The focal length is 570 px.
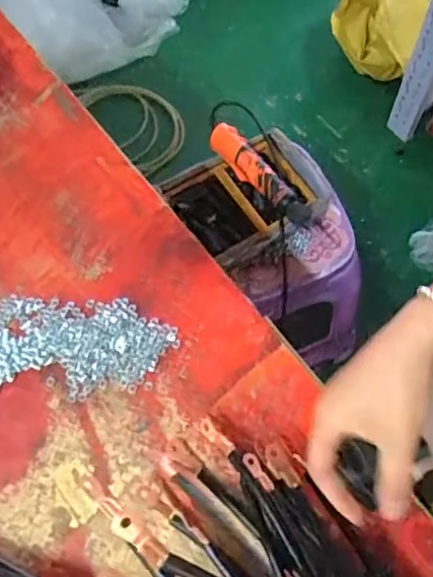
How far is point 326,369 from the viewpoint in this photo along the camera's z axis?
1390mm

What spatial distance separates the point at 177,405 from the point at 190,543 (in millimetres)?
116

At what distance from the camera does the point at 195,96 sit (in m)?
1.74

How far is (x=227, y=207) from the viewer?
3.129 ft

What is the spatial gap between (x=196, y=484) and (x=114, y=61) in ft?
4.83

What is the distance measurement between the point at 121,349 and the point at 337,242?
519 mm

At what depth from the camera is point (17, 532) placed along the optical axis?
0.52 m

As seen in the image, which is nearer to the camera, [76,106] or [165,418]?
[165,418]

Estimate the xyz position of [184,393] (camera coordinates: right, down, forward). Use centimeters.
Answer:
(-3.0, 9.9, 56.1)

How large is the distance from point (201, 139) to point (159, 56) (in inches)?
11.02

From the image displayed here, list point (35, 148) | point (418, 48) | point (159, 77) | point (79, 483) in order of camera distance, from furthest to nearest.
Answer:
point (159, 77) → point (418, 48) → point (35, 148) → point (79, 483)

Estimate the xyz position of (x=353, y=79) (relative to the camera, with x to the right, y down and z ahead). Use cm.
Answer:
(43.2, -66.1, 172.9)

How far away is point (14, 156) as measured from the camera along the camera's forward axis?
68.1 cm

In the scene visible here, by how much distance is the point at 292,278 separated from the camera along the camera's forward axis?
37.94 inches

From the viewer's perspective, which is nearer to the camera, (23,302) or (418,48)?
(23,302)

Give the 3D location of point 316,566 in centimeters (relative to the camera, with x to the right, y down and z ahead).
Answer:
(8.2, 22.1, 47.5)

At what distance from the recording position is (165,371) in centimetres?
56.8

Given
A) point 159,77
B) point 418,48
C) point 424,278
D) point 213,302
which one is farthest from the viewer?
point 159,77

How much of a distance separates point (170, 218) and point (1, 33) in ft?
1.23

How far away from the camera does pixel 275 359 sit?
0.57 m

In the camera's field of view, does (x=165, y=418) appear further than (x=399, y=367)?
Yes

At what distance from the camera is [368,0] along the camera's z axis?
1704 mm

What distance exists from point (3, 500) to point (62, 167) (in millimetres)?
350
